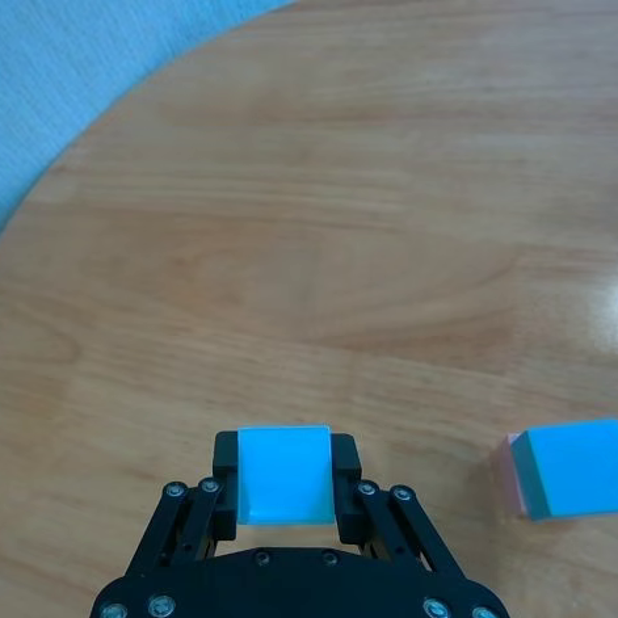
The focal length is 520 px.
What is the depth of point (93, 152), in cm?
39.6
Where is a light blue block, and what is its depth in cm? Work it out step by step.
Pixel: (286, 488)
Endpoints: (285, 426), (286, 523)
Size in pixels = sqrt((286 - 285)^2 + (523 - 426)^2) = 97 px
Real size: about 2.9 cm
Distance from the camera = focal length * real size / size in pixels = 520 * 2.9 / 97 = 15.5 cm
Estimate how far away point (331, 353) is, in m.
0.279
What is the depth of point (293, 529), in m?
0.245
